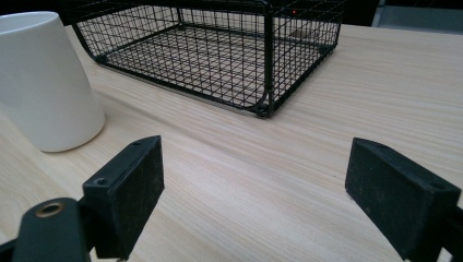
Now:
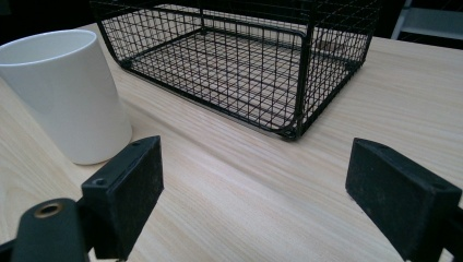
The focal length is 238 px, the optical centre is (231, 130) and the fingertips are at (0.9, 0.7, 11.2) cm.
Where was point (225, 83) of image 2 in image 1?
[197, 72]
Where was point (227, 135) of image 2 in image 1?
[202, 117]
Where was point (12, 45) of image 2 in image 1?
out of view
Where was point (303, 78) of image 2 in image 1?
[269, 55]
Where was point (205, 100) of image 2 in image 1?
[180, 86]
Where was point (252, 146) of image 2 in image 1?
[227, 125]
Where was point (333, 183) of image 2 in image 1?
[307, 153]
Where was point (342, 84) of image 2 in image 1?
[314, 65]
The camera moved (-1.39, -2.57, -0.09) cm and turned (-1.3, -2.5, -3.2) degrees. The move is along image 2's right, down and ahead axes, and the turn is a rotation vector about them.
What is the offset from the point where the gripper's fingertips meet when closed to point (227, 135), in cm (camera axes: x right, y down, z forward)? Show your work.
In image 1: (202, 117)
Lens distortion: small
With the camera's turn undone = (202, 117) rotated by (1.3, 2.5, 3.2) degrees = (213, 110)
Disparity in y = 110 − 135 = -25 px
Pixels from centre = 110 − 130 = -20 px
Depth = (focal length × move down − pixels from centre × move ahead) ÷ disparity = (238 × (-2.57) − (-20) × (-0.09)) ÷ (-25) = (-611.66 − 1.8) ÷ (-25) = -613.46 ÷ (-25) = 24.5 cm
Right of the camera = (x − centre x) × depth ÷ focal length = (227 − 231) × 24.5 ÷ 238 = -0.4 cm
Down from the camera = (y − centre y) × depth ÷ focal length = (135 − 130) × 24.5 ÷ 238 = 0.5 cm
Offset = (right, down, depth) − fingertips = (-0.4, 0.5, 24.5) − (0.9, 0.7, 11.2) = (-1.3, -0.2, 13.3) cm
Between the fingers? no
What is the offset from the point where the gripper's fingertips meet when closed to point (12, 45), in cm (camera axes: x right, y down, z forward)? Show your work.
In image 1: out of view, so can't triangulate
Depth ≈ 18.6 cm
Right of the camera = (x − centre x) × depth ÷ focal length = (12 − 231) × 18.6 ÷ 238 = -17.1 cm
Down from the camera = (y − centre y) × depth ÷ focal length = (45 − 130) × 18.6 ÷ 238 = -6.6 cm
Offset = (right, down, depth) − fingertips = (-17.1, -6.6, 18.6) − (0.9, 0.7, 11.2) = (-18.0, -7.3, 7.4) cm
Between the fingers? no
